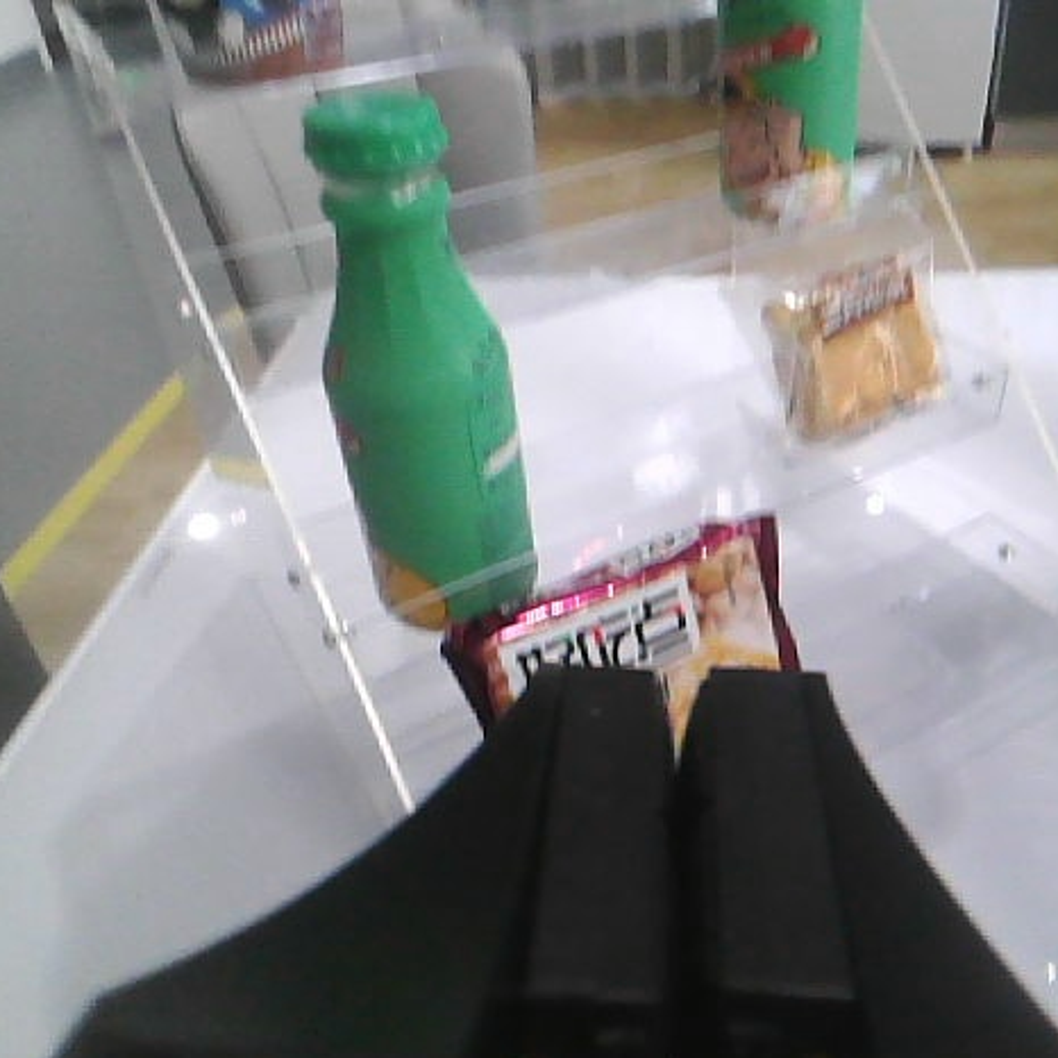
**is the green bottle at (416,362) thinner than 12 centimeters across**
Yes.

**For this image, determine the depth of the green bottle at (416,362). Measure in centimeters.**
37.7 centimeters.

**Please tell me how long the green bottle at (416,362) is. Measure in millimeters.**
190 millimeters.

